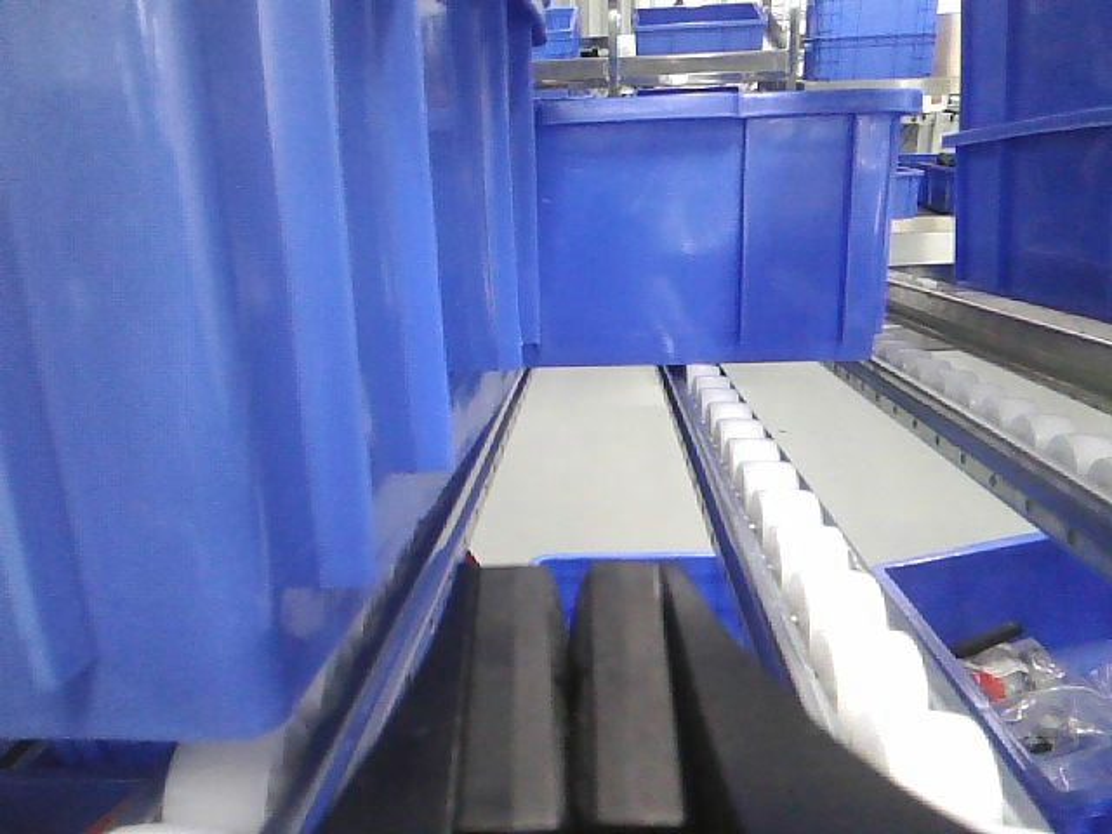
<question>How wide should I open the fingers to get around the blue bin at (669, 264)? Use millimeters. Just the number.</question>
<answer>224</answer>
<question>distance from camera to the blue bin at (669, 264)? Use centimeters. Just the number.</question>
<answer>57</answer>
